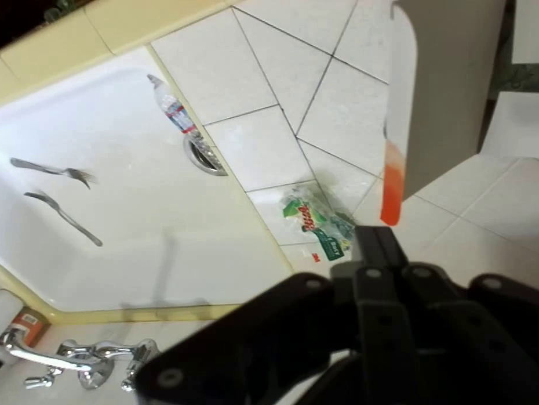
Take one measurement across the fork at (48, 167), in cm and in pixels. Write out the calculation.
Real span ≈ 19.7 cm
Edge pixels: (12, 157), (94, 182)
Span in the image = √((94 - 12)² + (182 - 157)²) = 86 px
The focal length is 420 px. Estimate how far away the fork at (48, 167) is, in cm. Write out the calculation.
Distance from the camera = focal length × real span / span in the image = 420 × 19.7 / 86 = 96.2 cm
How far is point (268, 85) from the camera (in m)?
0.457
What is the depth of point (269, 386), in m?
0.105
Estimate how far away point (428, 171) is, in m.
0.241
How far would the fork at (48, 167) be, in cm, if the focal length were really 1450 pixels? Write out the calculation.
Distance from the camera = focal length × real span / span in the image = 1450 × 19.7 / 86 = 332.2 cm
